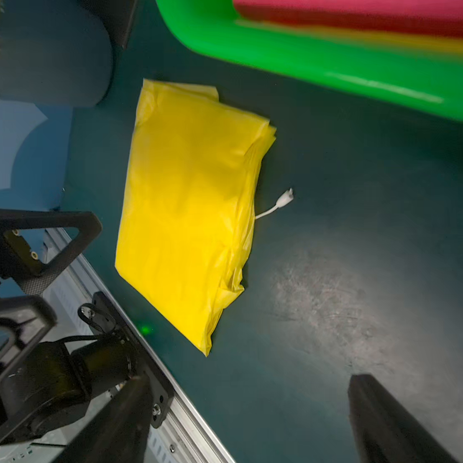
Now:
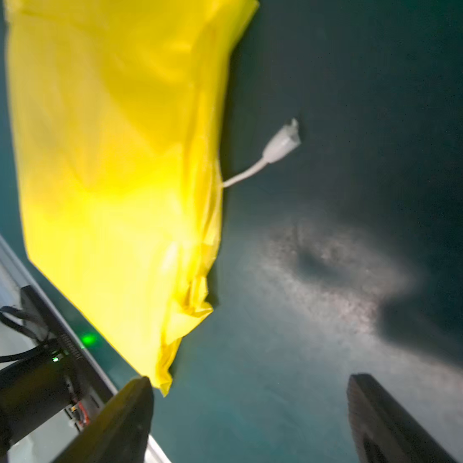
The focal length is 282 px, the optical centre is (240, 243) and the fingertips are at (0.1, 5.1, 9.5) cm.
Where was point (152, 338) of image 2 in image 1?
[204, 311]
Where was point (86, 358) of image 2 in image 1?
[142, 344]
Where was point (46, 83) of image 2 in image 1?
[156, 161]
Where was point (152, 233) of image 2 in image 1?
[213, 245]
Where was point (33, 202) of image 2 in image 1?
[130, 226]
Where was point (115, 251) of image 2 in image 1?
[186, 257]
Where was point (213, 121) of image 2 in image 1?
[252, 187]
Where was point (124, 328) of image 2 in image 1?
[185, 307]
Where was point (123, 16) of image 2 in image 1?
[209, 139]
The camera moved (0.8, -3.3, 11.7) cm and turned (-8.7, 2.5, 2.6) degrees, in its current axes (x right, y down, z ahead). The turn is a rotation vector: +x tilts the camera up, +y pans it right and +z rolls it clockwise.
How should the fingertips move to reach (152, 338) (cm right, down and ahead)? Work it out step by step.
In image 1: (204, 311)
Lens distortion: small
Corrected for the turn = (204, 311) rotated by (8.7, -2.5, -2.6) degrees = (195, 269)
Parallax in y = 269 - 338 = -69 px
Pixels from centre = 269 - 243 = 26 px
Depth = (focal length * move down - pixels from centre * move ahead) / parallax = (282 * (-3.3) - 26 * 11.7) / (-69) = (-930.6 - 304.2) / (-69) = -1234.8 / (-69) = 17.9 cm
Right of the camera ~ -5.6 cm
Down from the camera ~ 5.7 cm
From the fingertips = (right, down, depth) - fingertips = (-5.6, 5.7, 17.9) - (0.1, 5.1, 9.5) = (-5.7, 0.6, 8.4) cm
Would the fingertips close on that exact spot? no
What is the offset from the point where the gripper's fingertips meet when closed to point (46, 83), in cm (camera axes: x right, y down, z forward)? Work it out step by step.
In image 1: (156, 161)
Lens distortion: small
Corrected for the turn = (156, 161) rotated by (8.7, -2.5, -2.6) degrees = (132, 115)
Parallax in x = 132 - 46 = 86 px
Pixels from centre = 132 - 240 = -108 px
Depth = (focal length * move right - pixels from centre * move ahead) / parallax = (282 * 0.8 - (-108) * 11.7) / 86 = (225.6 - (-1263.6)) / 86 = 1489.2 / 86 = 17.3 cm
Right of the camera ~ -12.0 cm
Down from the camera ~ -9.2 cm
From the fingertips = (right, down, depth) - fingertips = (-12.0, -9.2, 17.3) - (0.1, 5.1, 9.5) = (-12.1, -14.3, 7.8) cm
Would the fingertips close on that exact spot? no
